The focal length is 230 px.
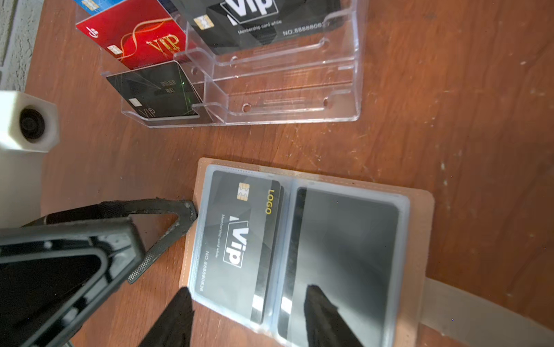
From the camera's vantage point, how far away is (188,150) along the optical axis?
0.20m

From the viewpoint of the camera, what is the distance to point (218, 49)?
0.16 metres

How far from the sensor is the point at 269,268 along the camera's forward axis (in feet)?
0.50

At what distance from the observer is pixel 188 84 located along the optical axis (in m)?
0.16

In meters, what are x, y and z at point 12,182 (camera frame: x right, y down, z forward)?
(-0.161, 0.006, 0.121)

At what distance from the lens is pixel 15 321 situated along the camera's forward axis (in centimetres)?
8.2

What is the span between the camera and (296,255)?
0.15 metres

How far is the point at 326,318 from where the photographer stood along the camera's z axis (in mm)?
79

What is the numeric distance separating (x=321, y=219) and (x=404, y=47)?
0.348ft

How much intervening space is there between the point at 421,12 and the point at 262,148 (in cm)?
12.1

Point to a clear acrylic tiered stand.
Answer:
(289, 108)

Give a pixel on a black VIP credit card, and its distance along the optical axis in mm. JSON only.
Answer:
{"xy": [238, 238], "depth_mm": 162}

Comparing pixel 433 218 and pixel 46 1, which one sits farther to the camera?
pixel 46 1

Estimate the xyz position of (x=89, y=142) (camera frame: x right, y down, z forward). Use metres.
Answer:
(-0.243, -0.038, 0.269)

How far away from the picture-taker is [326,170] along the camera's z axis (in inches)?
6.16

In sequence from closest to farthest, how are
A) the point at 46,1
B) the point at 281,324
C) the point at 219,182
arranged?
the point at 281,324
the point at 219,182
the point at 46,1

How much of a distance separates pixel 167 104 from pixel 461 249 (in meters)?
0.21

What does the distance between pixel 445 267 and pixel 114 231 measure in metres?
0.16

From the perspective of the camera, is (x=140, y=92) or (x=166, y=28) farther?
(x=140, y=92)

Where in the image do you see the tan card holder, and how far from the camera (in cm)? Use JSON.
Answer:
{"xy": [420, 216], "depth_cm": 13.5}
